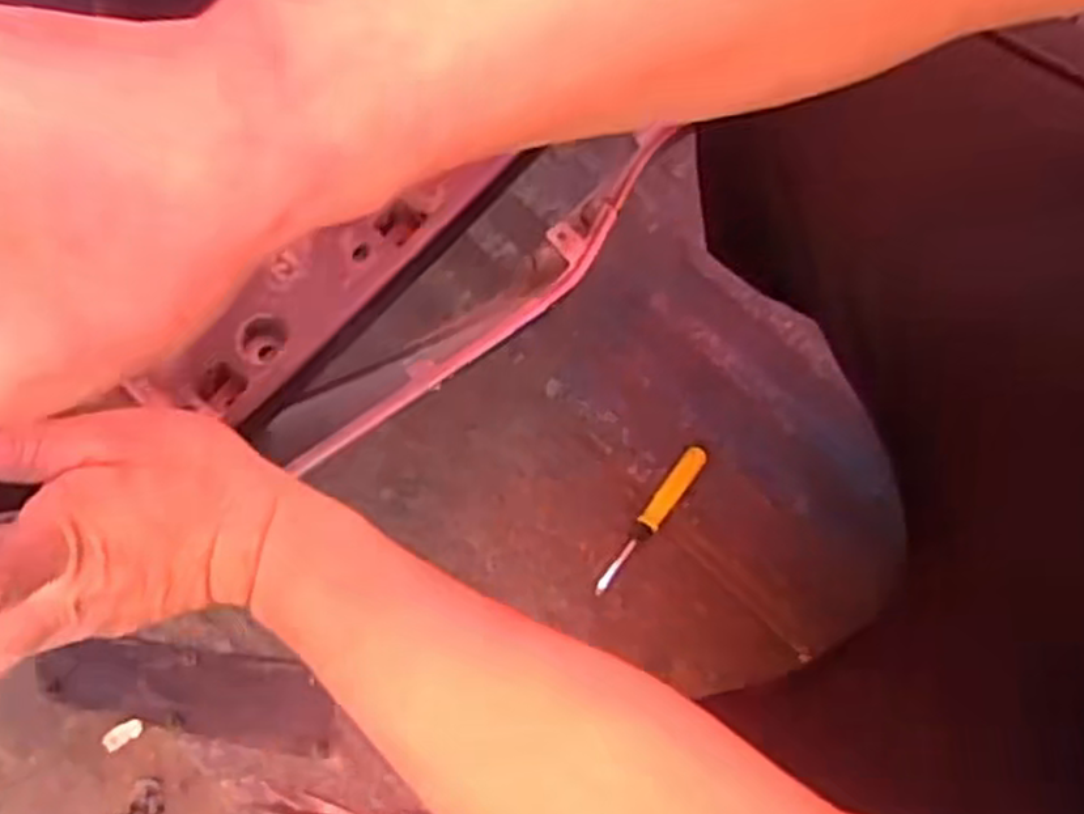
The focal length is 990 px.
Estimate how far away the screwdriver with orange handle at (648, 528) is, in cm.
81.3
